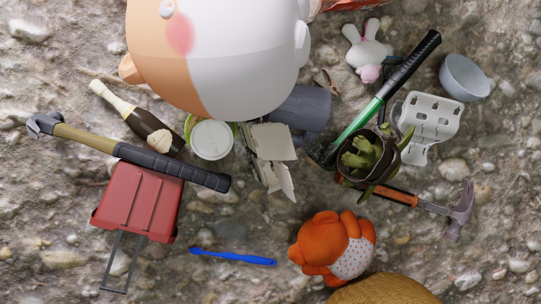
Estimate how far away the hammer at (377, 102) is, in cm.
71.2
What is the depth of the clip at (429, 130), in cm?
77.6
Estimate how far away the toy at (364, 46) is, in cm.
72.4
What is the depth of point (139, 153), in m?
0.622
